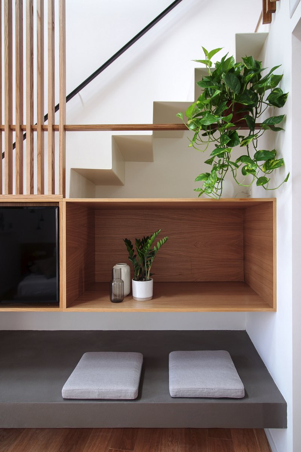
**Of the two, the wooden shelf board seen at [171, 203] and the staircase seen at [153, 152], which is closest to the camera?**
the wooden shelf board

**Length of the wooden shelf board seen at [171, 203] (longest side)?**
1.09 m

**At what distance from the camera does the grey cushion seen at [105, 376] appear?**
1.84 m

